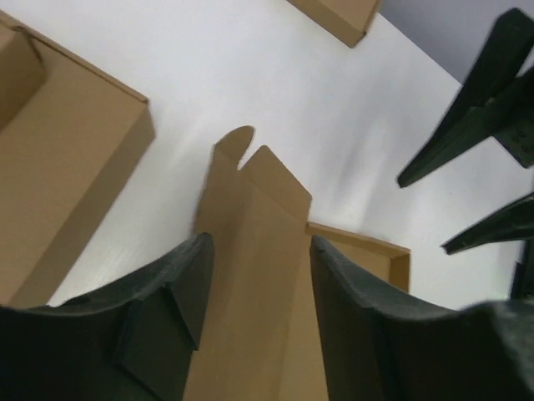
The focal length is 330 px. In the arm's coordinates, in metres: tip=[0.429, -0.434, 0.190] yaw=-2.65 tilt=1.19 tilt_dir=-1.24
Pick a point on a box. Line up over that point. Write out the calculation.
Box: at (73, 145)
Where the gripper would land: (202, 266)
Gap right in the picture: about -0.107 m
Gap up in the picture: about 0.075 m
Picture right, in the arm's axes = (cos(yaw), sin(yaw)) = (cos(-2.65), sin(-2.65)) = (-0.882, -0.472)
Picture up, in the arm's axes = (-sin(yaw), cos(yaw)) = (0.472, -0.882)
Move = gap right * picture right + gap up * picture up = -0.107 * (-0.882, -0.472) + 0.075 * (0.472, -0.882) = (0.130, -0.016) m
Target = tip + move = (0.429, -0.434) + (0.130, -0.016) = (0.559, -0.450) m
Distance to move = sqrt(0.130^2 + (-0.016)^2) = 0.131 m
Lined up before the move (within 0.02 m)? 0.131 >= 0.02, so no
